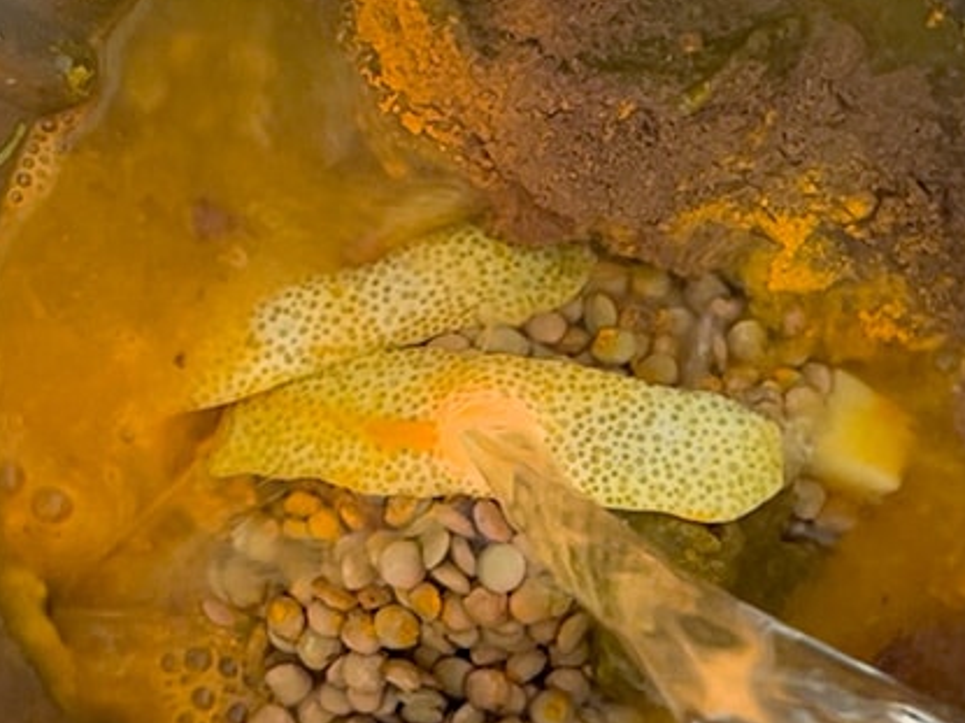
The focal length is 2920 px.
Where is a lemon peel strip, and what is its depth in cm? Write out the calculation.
Location: (568, 407)
Endpoints: (226, 412), (780, 452)
Size in the image = √((780 − 226)² + (452 − 412)²) = 555 px
Real size ≈ 7.4 cm
Depth = focal length × real size ÷ size in the image = 2920 × 7.4 ÷ 555 = 38.9 cm
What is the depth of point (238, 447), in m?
0.394
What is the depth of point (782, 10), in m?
0.385
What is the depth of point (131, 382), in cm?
39.4
